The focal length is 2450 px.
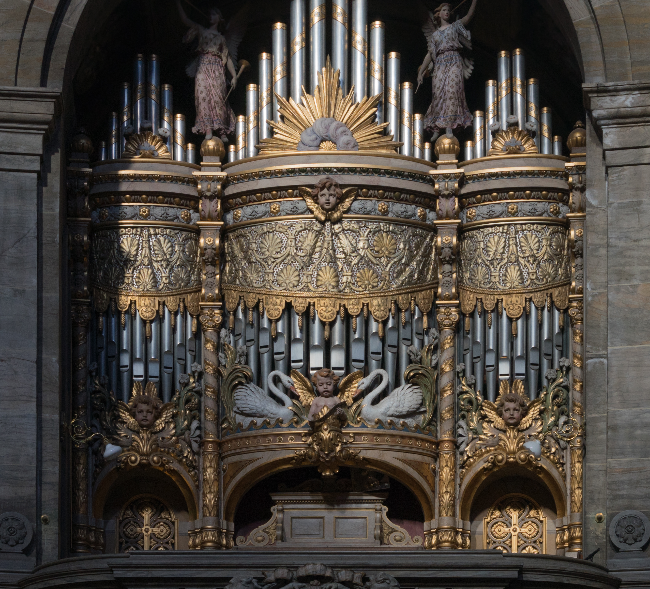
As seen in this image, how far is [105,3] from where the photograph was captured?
74.9 ft

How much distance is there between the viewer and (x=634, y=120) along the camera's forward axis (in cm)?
2164

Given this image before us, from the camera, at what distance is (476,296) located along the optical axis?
23108 millimetres

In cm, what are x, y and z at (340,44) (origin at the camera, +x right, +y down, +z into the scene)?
(15, -242, 2371)

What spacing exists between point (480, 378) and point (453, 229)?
1.43 meters

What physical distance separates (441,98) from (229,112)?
2.06 m

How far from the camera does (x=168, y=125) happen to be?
23677mm

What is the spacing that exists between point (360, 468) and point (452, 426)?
3.14ft

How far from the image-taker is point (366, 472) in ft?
75.4

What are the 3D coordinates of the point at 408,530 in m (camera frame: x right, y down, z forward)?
(0.78, 2.22, 23.09)

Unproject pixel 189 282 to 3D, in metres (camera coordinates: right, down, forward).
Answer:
(-1.28, -0.12, 23.24)

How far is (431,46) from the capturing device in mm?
23644

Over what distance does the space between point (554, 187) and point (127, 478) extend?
4856mm

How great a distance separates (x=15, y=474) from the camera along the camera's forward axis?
69.8ft

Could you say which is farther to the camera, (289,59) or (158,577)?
(289,59)

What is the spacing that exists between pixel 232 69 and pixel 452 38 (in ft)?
7.12

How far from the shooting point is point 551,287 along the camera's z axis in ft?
75.2

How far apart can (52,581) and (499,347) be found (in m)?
4.99

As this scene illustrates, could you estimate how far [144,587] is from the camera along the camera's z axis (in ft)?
66.3
